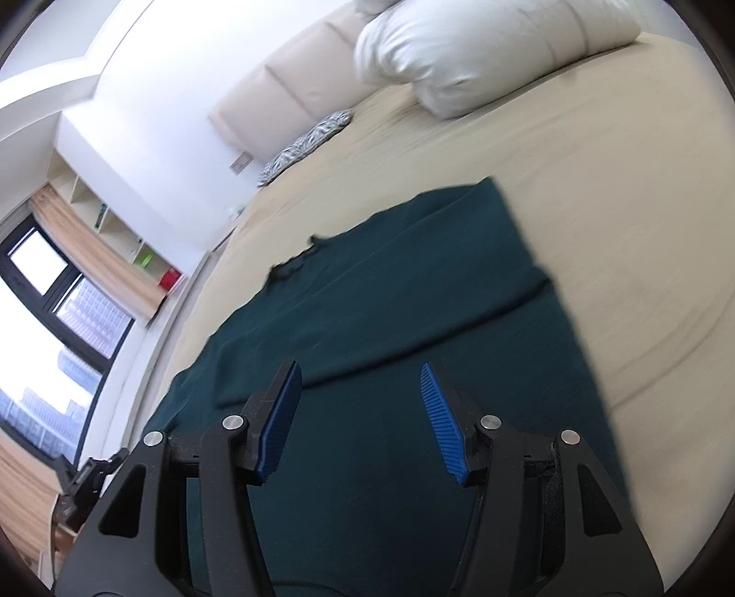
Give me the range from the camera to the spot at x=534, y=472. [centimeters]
6 cm
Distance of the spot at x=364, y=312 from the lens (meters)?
0.24 m
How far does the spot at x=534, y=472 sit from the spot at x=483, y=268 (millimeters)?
153 mm
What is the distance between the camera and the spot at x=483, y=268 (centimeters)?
19 cm
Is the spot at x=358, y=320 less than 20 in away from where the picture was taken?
yes
